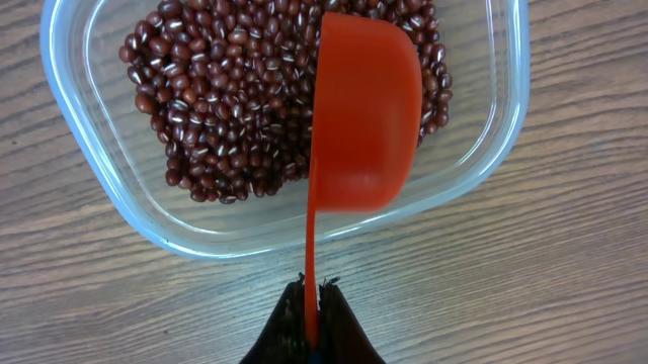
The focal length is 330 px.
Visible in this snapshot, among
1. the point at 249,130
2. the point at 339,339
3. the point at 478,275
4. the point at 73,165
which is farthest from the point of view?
the point at 478,275

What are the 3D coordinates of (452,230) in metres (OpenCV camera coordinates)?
(0.089, 0.034, 0.223)

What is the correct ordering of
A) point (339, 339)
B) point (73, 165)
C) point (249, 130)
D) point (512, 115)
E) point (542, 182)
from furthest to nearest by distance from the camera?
point (542, 182) > point (73, 165) > point (249, 130) > point (512, 115) > point (339, 339)

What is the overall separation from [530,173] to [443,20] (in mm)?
114

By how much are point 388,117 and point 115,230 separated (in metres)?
0.185

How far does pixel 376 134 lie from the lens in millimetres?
101

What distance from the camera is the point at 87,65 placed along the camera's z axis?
169mm

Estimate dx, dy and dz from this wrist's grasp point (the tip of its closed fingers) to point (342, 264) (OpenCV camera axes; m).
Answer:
(0.015, 0.022, 0.130)

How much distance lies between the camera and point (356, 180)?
105mm

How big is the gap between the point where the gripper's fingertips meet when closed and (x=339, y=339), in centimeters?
3.3

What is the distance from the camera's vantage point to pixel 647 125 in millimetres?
210

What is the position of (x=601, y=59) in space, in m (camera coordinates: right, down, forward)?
(0.166, -0.072, 0.193)

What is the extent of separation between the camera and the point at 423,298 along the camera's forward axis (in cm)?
24.1

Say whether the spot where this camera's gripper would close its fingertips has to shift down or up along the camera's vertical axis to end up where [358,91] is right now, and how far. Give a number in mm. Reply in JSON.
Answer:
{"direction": "up", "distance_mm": 62}

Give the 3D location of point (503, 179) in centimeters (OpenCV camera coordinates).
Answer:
(11.9, -0.1, 21.4)

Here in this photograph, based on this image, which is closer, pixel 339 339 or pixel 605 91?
pixel 339 339

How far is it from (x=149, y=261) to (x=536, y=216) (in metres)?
0.262

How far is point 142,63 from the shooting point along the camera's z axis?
133mm

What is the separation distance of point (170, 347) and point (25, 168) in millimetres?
149

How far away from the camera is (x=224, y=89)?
0.149m

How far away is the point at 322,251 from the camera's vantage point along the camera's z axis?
220 mm

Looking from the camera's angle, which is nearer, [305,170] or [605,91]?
[305,170]

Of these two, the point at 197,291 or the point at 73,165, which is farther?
the point at 197,291

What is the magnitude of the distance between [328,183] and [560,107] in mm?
180

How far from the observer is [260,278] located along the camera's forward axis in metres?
0.222

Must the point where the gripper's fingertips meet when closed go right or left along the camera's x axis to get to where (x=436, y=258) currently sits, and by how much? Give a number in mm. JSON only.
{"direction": "right", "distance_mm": 81}

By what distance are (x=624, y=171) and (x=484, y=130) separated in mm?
109
